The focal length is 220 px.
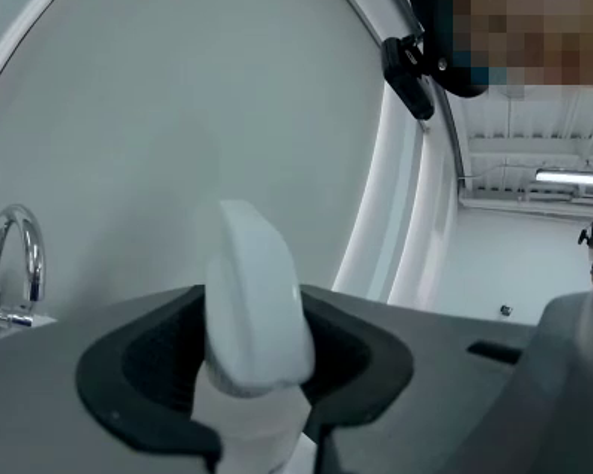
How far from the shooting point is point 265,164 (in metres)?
0.76

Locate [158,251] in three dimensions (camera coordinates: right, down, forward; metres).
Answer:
(-0.379, 0.055, 0.563)

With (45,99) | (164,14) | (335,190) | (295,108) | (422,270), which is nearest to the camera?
(45,99)

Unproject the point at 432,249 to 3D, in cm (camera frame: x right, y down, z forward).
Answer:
(170.3, 21.2, 277.9)

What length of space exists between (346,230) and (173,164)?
982 millimetres

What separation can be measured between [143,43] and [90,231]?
0.52 metres

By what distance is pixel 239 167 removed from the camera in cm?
68.2

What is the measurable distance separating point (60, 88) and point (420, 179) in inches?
103.12

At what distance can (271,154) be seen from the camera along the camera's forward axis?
76.6 cm

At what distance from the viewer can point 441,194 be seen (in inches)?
107.96

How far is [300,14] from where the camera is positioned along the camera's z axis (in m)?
0.69

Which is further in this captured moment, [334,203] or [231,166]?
[334,203]

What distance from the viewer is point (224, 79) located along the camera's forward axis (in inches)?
21.69

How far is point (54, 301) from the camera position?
1.248 feet

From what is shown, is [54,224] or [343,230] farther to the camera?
[343,230]

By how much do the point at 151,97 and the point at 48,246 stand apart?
0.47 metres

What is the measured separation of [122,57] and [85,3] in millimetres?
193

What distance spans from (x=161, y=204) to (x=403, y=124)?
142.9cm

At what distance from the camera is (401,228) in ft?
6.52

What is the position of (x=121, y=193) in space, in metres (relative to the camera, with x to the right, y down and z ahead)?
(-0.432, -0.092, 0.446)

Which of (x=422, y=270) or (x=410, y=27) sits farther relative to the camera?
(x=422, y=270)

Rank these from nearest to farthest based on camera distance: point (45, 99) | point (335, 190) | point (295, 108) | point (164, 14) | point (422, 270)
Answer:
1. point (45, 99)
2. point (164, 14)
3. point (295, 108)
4. point (335, 190)
5. point (422, 270)

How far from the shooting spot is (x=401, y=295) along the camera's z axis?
2116 mm
